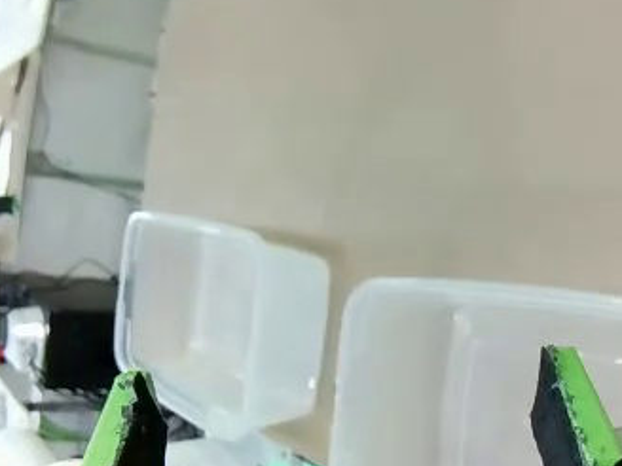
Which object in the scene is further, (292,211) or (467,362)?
(292,211)

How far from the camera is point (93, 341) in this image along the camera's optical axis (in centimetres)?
195.8

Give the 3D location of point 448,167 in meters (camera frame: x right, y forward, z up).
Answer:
(0.118, 0.584, 0.056)

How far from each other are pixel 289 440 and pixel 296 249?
0.211 m

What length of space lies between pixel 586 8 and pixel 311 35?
1.159 feet

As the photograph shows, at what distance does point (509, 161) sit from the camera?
53.2cm

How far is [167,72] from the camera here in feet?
3.475

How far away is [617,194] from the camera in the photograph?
0.453 m

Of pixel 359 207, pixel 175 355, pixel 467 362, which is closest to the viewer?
pixel 467 362

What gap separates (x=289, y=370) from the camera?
28.50 inches

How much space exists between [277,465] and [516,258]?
587 millimetres

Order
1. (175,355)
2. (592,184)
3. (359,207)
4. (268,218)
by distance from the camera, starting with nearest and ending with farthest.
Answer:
(592,184)
(359,207)
(268,218)
(175,355)

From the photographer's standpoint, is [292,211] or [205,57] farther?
[205,57]

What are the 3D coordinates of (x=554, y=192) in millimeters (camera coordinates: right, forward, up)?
(183, 496, 30)

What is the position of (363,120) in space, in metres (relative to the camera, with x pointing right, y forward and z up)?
(0.052, 0.675, 0.112)

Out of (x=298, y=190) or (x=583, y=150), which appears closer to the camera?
(x=583, y=150)

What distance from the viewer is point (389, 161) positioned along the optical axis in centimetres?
64.1

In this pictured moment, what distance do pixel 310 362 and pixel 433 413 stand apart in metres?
0.175

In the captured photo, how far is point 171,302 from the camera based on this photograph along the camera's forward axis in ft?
3.201

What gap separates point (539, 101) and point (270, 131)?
0.373 m

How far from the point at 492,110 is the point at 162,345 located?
63.5cm

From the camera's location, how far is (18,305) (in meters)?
1.978

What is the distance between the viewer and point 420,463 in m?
0.580
